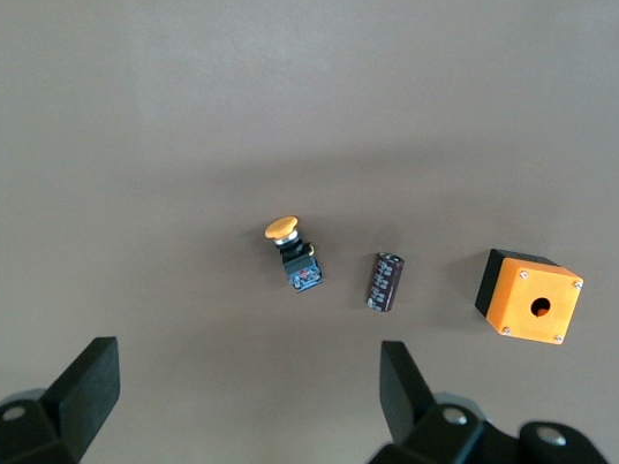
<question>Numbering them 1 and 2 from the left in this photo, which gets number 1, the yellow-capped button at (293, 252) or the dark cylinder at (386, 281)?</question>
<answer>the yellow-capped button</answer>
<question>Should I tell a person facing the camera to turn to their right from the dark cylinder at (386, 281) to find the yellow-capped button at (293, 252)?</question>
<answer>yes</answer>
